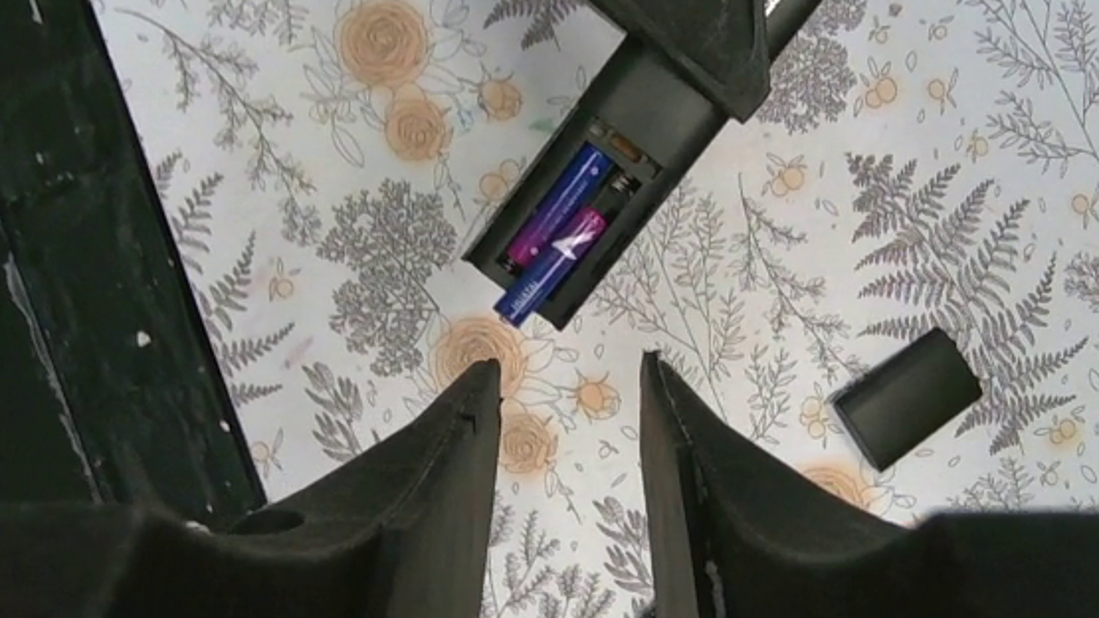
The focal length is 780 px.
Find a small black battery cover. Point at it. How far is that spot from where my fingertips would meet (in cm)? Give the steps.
Where the fingertips would meet: pixel (569, 376), depth ≈ 14.9 cm
Small black battery cover: pixel (907, 397), depth ≈ 35.1 cm
Forward = object depth - fingertip depth = 35.1 - 14.9 = 20.2 cm
Right of the fingertips ≈ 15.1 cm
Down from the fingertips ≈ 3.6 cm
Distance = √(forward² + right² + down²) = √(20.2² + 15.1² + 3.6²) = 25.5 cm
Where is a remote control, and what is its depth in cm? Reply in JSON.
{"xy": [644, 109], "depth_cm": 22.8}
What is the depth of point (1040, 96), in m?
0.36
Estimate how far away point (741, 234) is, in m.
0.35
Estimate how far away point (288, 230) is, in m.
0.34
